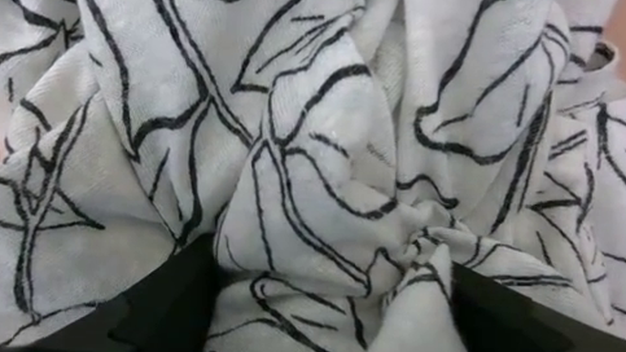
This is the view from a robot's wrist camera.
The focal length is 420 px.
> depth from camera for the spot at pixel (360, 246)
Use a full sentence.
The camera is separated from the spot at pixel (360, 246) by 85mm.
> Camera-to-spot at pixel (57, 127) range? Use a full sentence.
The distance from the camera to the spot at pixel (57, 127) is 84mm.
> Is the spot at pixel (81, 197) at less than 190mm from the camera?
yes
> How much distance separates the camera from the spot at pixel (60, 135)? Use a full sentence.
The camera's distance to the spot at pixel (60, 135) comes out to 82mm.
